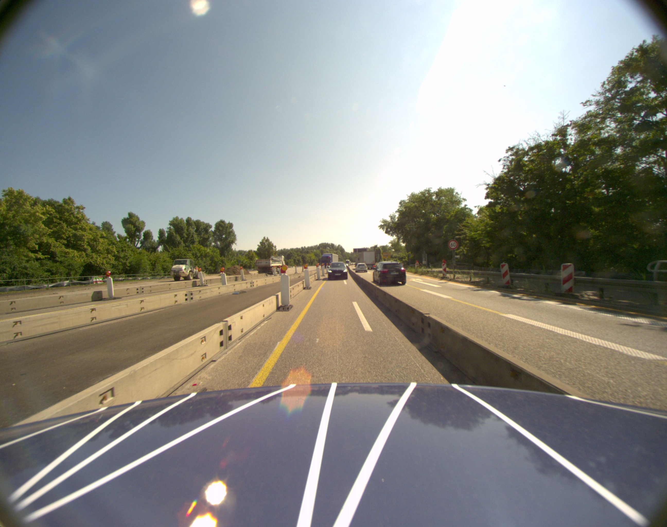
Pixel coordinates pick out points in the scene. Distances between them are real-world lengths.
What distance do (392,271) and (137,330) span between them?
11521 mm

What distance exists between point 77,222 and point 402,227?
178ft

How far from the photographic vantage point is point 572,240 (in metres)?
13.9

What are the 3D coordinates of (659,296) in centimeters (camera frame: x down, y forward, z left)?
(77, 603, -836)

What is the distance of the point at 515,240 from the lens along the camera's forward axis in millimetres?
17750

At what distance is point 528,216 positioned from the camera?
1515cm

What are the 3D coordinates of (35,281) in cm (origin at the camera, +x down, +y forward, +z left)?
(138, 2104, 2685)

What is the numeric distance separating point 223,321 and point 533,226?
60.8 feet

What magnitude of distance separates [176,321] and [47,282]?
26861mm

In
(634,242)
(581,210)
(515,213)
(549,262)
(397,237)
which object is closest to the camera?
(634,242)

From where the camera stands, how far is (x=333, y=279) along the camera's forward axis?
23.2 metres

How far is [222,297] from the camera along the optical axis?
12.9 meters

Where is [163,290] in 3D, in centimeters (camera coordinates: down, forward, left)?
(169, 1625, 1189)

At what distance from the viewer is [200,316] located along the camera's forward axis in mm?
8141

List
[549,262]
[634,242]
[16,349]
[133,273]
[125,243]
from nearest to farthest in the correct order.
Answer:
1. [16,349]
2. [634,242]
3. [549,262]
4. [133,273]
5. [125,243]

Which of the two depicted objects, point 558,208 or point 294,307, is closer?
point 294,307

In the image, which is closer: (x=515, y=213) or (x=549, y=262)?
(x=549, y=262)

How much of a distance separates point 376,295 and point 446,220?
133 ft

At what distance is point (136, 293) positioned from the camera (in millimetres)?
14321

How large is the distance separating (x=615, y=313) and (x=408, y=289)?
8259mm

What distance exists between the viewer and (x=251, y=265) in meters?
74.2

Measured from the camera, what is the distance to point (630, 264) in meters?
10.7

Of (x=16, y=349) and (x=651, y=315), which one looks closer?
(x=16, y=349)
